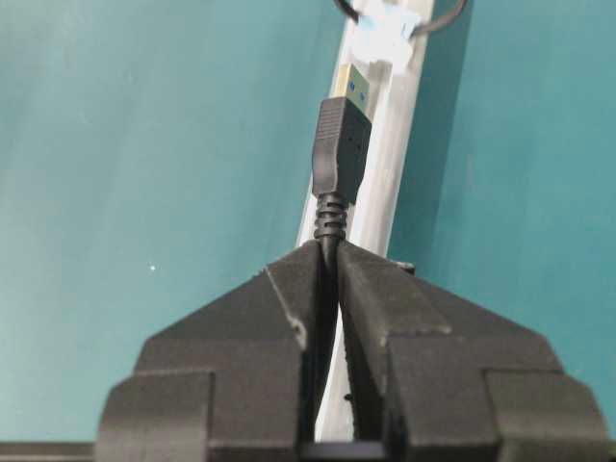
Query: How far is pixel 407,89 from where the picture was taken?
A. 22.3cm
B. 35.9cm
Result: A
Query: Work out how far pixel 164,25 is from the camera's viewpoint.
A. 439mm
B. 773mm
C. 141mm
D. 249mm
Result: D
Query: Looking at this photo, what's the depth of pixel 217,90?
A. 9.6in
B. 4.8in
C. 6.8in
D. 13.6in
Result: A
